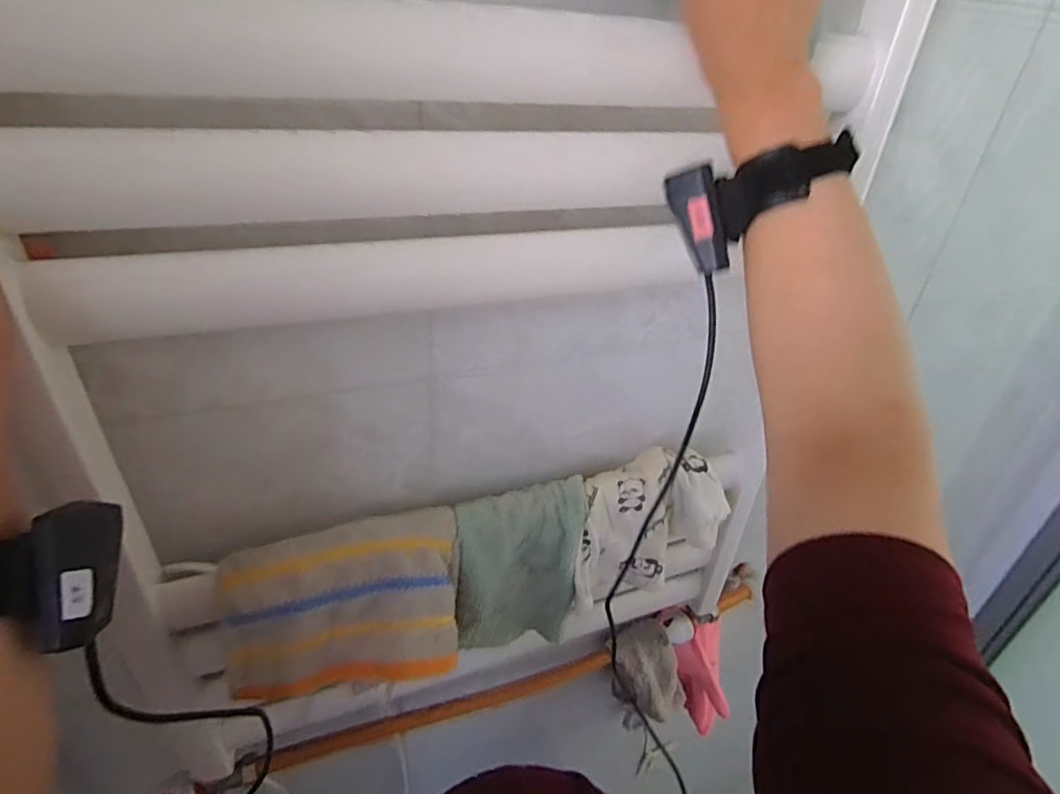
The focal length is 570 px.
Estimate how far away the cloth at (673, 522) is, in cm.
58.4
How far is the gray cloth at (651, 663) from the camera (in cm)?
77.3
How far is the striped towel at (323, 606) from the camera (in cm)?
47.1
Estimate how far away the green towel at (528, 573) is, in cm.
55.8
